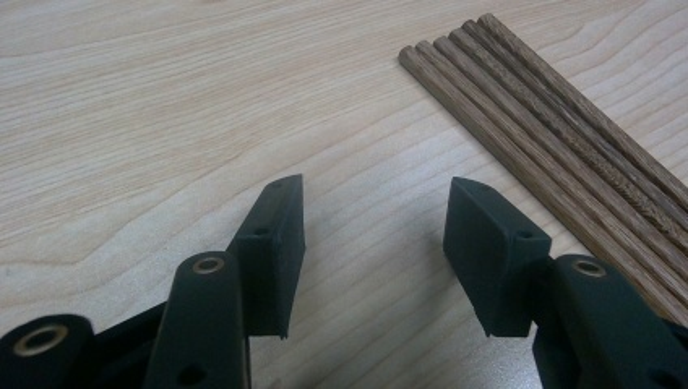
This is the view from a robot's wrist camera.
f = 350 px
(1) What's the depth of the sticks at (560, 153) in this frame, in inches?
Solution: about 4.9 inches
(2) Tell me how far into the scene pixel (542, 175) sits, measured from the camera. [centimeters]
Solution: about 12.0 centimeters
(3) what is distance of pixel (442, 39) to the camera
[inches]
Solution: about 5.9 inches
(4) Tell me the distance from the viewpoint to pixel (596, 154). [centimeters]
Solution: about 12.3 centimeters
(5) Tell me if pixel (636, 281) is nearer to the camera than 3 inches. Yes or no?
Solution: no
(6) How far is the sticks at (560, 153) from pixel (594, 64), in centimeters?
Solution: about 5.8 centimeters
